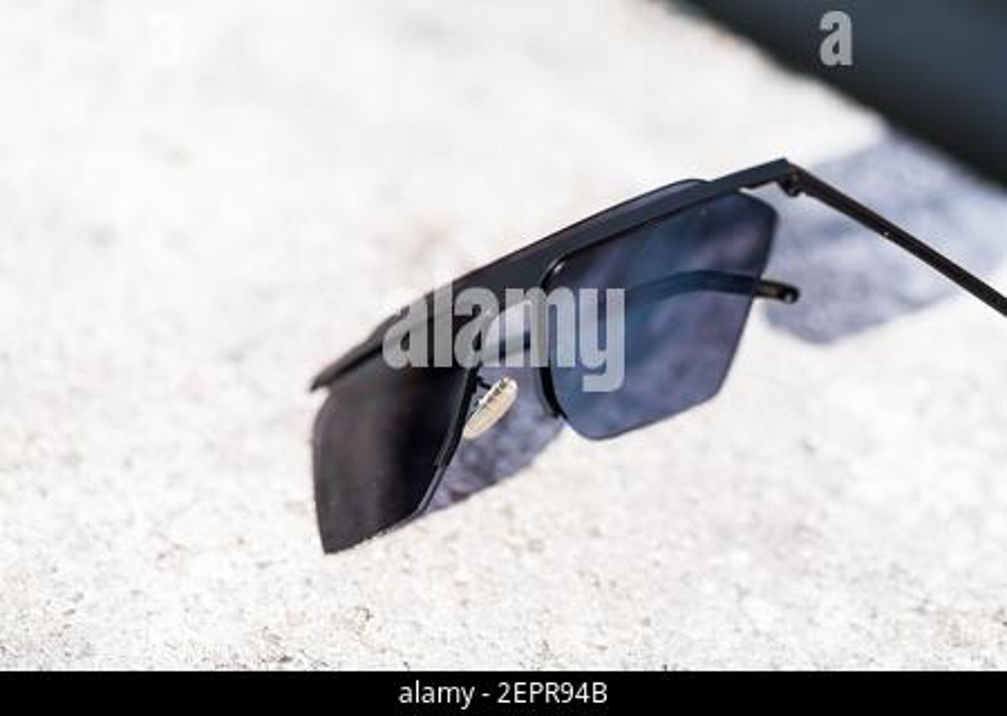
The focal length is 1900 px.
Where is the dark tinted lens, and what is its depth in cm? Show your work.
Position in the image: (667, 312)
Opposite edges: (582, 432), (748, 198)
Apparent span = sqrt((748 - 582)**2 + (432 - 198)**2) = 287 px
Physical span ~ 6.0 cm
Distance = focal length * physical span / apparent span = 1900 * 6.0 / 287 = 39.7 cm
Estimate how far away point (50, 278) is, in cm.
43.0
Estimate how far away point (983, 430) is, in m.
0.406
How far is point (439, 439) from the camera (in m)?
0.373
